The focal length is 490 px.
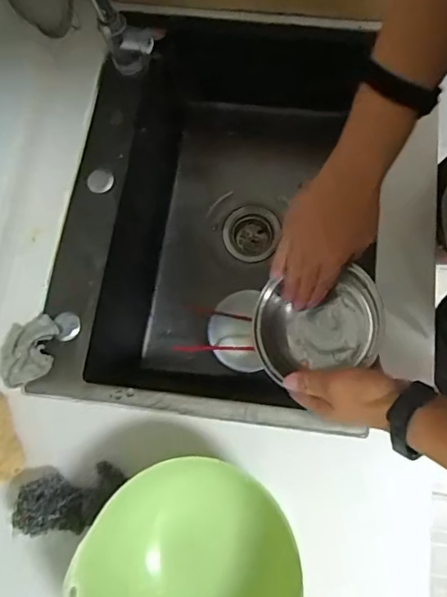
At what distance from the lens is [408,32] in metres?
0.372

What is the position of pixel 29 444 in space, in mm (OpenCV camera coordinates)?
(-235, 166, 683)

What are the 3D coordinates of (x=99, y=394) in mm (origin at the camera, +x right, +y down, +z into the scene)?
(-153, 110, 684)

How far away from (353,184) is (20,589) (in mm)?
610

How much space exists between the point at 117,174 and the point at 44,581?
1.671ft

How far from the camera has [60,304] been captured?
0.702m

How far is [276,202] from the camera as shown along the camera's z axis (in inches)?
35.78

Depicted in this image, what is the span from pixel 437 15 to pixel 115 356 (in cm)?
68.9

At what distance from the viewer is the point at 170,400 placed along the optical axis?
0.691 m

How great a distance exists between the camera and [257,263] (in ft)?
3.033

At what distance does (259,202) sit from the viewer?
907 millimetres

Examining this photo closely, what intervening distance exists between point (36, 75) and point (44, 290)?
12.02 inches

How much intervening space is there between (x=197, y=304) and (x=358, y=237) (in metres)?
0.454

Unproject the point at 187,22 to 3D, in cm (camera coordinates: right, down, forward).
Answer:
(-5.9, -47.3, 76.3)

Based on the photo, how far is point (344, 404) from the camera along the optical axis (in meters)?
0.464

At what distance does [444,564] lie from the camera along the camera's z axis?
4.434ft

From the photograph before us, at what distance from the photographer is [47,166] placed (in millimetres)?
740

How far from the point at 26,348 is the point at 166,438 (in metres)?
0.212
